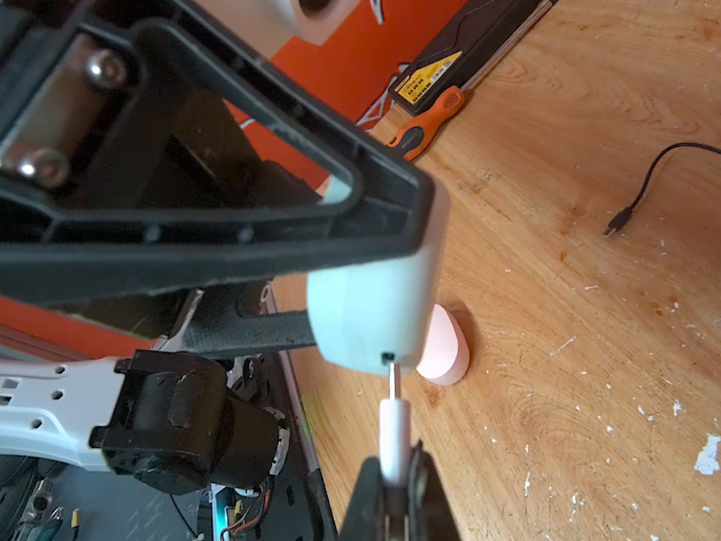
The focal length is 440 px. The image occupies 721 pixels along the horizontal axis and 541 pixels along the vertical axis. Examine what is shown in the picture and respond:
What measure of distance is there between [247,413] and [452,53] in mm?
424

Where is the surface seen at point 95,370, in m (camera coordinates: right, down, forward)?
(-0.186, 0.064, 0.338)

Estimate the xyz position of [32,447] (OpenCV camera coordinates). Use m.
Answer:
(-0.214, 0.107, 0.323)

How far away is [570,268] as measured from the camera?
0.314 metres

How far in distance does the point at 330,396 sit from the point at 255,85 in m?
0.357

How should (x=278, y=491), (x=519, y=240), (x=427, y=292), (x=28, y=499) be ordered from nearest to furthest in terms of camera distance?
(x=427, y=292) → (x=519, y=240) → (x=278, y=491) → (x=28, y=499)

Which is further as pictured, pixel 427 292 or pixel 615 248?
pixel 615 248

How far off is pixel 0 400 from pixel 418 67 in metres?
0.497

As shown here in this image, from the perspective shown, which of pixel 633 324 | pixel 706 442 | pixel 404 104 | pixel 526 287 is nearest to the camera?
pixel 706 442

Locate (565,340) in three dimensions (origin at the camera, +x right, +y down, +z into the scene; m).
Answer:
(0.142, 0.044, 0.295)

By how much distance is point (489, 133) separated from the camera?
434mm

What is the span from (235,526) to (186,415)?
131 millimetres

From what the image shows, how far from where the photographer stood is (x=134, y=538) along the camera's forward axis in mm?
517

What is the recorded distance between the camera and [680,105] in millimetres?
309

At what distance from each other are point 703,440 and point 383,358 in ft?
0.737

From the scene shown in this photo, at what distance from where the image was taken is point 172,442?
12.72 inches

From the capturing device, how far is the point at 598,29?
15.68 inches

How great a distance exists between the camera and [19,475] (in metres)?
0.756

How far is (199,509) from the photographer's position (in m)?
0.467

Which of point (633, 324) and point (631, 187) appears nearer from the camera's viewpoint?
point (633, 324)

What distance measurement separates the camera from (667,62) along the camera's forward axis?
13.08 inches

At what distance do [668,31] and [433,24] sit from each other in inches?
12.77
